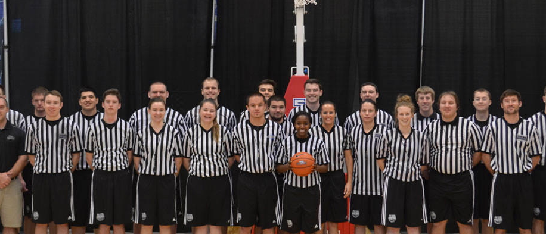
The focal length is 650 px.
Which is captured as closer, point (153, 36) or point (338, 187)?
point (338, 187)

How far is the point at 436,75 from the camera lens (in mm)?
7610

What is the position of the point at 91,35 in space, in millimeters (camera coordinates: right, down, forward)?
(-2143, -964, 7638)

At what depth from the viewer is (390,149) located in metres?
5.31

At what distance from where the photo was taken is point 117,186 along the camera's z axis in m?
5.27

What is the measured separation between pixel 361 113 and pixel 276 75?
7.85 feet

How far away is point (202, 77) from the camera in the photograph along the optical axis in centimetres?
763

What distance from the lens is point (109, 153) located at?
523cm

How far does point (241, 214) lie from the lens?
17.3 feet

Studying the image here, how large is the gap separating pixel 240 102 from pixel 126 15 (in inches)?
66.4

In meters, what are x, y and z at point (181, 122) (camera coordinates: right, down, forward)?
(-0.81, 0.05, 5.71)

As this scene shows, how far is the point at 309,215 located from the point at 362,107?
0.99 m

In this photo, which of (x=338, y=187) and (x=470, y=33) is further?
(x=470, y=33)

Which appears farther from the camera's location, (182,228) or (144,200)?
(182,228)

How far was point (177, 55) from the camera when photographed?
7638mm

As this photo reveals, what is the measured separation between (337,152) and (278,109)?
602 mm

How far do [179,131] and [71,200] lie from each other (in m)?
1.06

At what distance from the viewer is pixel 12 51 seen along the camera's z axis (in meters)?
7.62

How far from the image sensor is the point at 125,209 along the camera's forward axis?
528 centimetres

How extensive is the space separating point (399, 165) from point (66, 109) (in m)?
4.22

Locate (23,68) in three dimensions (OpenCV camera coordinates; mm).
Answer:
(-2942, -569, 7633)
